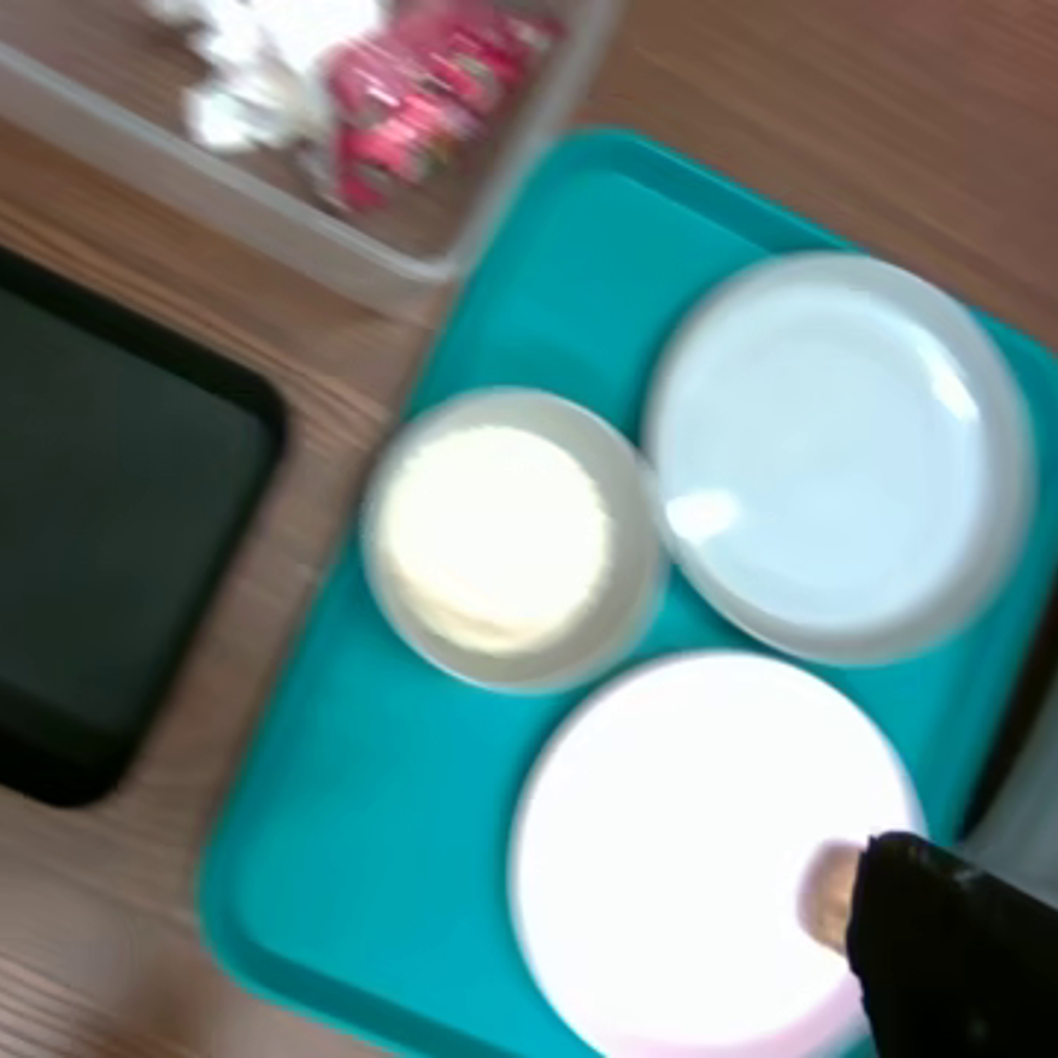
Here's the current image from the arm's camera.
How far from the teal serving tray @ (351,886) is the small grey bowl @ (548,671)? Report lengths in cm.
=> 12.7
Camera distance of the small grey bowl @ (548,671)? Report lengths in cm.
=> 39.8
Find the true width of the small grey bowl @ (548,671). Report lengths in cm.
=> 12.2
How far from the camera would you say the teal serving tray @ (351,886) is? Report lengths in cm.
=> 41.2
